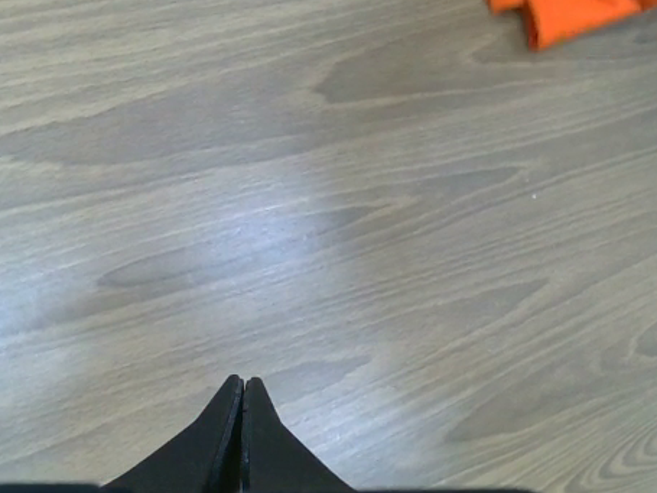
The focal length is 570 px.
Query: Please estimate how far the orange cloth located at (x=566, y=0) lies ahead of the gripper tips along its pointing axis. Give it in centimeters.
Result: 28.9cm
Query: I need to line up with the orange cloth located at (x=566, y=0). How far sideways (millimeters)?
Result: Right 192mm
